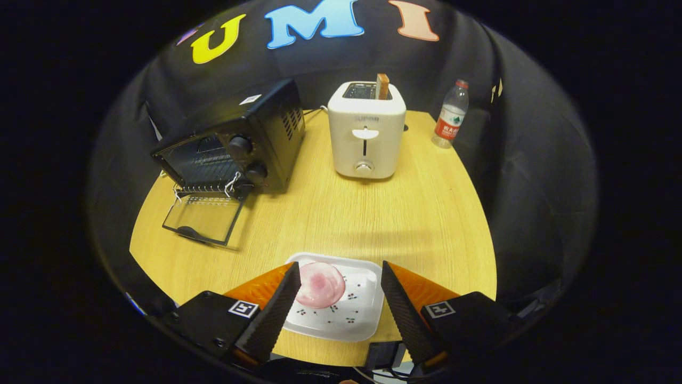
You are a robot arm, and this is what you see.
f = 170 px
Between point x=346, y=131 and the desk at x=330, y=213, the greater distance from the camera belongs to the desk at x=330, y=213.
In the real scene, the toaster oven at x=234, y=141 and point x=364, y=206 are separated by ten inches, point to point.
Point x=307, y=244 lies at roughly ten inches from the camera.
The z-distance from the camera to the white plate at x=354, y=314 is seven inches.
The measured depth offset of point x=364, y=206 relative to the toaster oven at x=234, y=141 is four inches.
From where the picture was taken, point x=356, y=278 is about nine inches away.
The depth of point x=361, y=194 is twelve inches.
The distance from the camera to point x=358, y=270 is nine inches.
